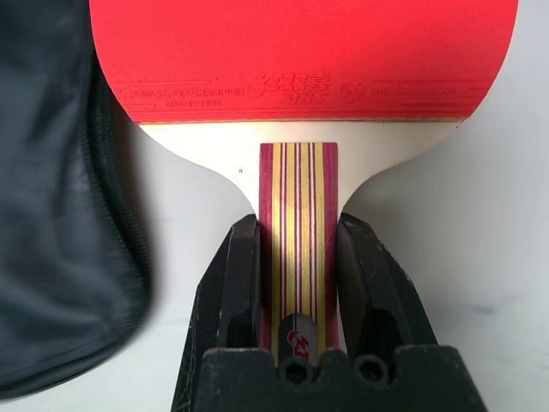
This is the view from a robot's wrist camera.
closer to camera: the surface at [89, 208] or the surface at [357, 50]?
surface at [357, 50]
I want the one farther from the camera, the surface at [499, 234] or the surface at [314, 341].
surface at [499, 234]
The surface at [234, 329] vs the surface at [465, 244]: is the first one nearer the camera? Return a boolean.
True
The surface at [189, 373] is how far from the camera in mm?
67
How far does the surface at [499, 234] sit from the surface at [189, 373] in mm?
145
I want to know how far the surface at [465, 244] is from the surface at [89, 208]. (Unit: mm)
172
